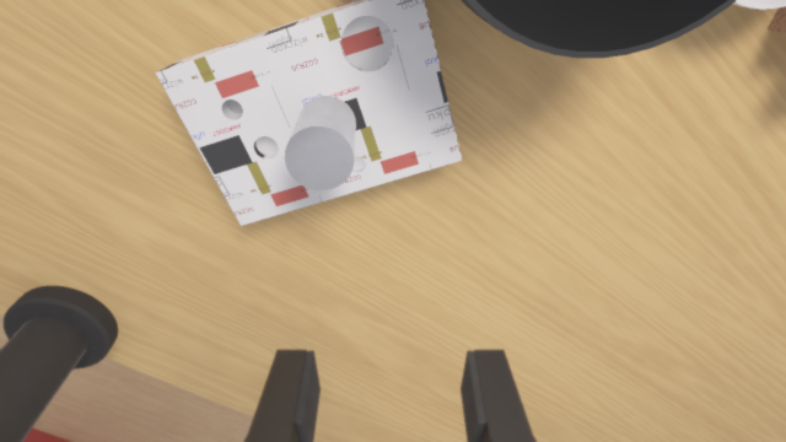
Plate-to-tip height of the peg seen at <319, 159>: 6.3 cm
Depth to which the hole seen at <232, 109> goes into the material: 1.4 cm
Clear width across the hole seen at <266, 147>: 1.7 cm
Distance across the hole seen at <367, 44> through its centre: 3.3 cm
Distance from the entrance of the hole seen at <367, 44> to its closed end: 0.8 cm
